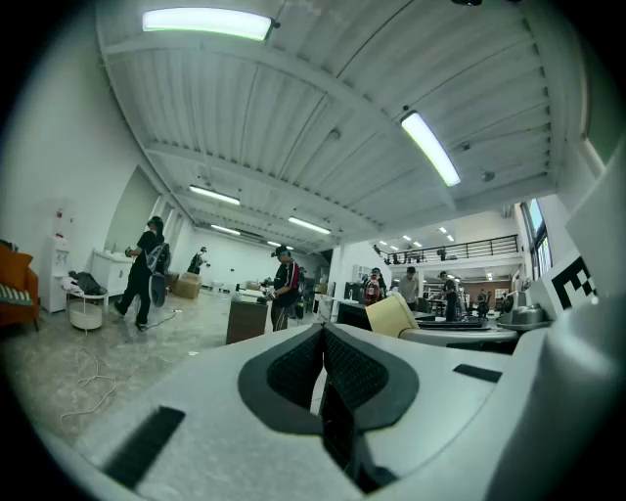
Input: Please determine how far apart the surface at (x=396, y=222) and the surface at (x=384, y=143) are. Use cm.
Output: Close to 217.2 centimetres.
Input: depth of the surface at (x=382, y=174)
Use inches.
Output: Estimated at 80.1 inches.
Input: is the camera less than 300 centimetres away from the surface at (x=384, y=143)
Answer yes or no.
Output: yes
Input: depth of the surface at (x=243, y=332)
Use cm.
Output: It's 157.1 centimetres away.
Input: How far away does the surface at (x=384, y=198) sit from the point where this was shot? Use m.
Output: The camera is 2.596 metres from the surface at (x=384, y=198).
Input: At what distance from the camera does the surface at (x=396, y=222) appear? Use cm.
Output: Depth: 328.3 centimetres.
